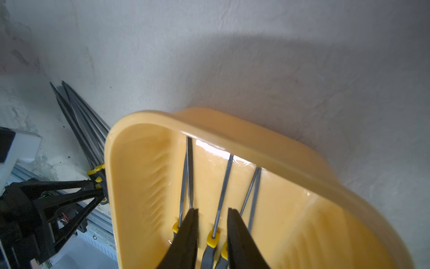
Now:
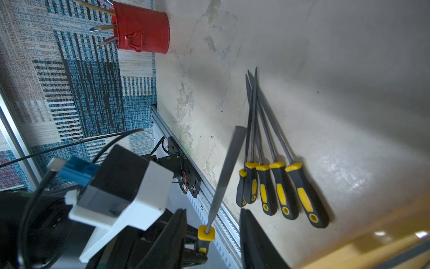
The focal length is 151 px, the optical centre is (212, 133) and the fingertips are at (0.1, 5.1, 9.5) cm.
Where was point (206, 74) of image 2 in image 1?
[32, 91]
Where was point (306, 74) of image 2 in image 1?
[98, 73]
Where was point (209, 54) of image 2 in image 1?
[24, 69]
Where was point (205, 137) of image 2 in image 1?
[64, 160]
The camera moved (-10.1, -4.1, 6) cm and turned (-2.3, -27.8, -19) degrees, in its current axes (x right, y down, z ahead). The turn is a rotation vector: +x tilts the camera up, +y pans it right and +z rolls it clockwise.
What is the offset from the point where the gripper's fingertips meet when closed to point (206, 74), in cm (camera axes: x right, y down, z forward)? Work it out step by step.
In image 1: (32, 91)
Lens distortion: small
With the camera's turn undone = (32, 91) rotated by (2.3, 27.8, 19) degrees = (164, 67)
Parallax in x = 164 − 206 = -42 px
Pixels from centre = 164 − 212 = -48 px
Depth = (focal length × move right − pixels from centre × move ahead) ÷ parallax = (151 × (-10.1) − (-48) × 6) ÷ (-42) = (-1525.1 − (-288)) ÷ (-42) = -1237.1 ÷ (-42) = 29.5 cm
Right of the camera ≈ -1.2 cm
Down from the camera ≈ -10.7 cm
Offset = (right, down, depth) − fingertips = (-1.2, -10.7, 29.5) − (0.1, 5.1, 9.5) = (-1.3, -15.8, 20.0) cm
Between the fingers? no
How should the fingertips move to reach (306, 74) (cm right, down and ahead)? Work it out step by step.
In image 1: (98, 73)
Lens distortion: small
With the camera's turn undone = (98, 73) rotated by (2.3, 27.8, 19) degrees = (206, 59)
Parallax in x = 206 − 306 = -100 px
Pixels from centre = 206 − 212 = -6 px
Depth = (focal length × move right − pixels from centre × move ahead) ÷ parallax = (151 × (-10.1) − (-6) × 6) ÷ (-100) = (-1525.1 − (-36)) ÷ (-100) = -1489.1 ÷ (-100) = 14.9 cm
Right of the camera ≈ 9.3 cm
Down from the camera ≈ -5.5 cm
Offset = (right, down, depth) − fingertips = (9.3, -5.5, 14.9) − (0.1, 5.1, 9.5) = (9.2, -10.6, 5.4) cm
Between the fingers? no
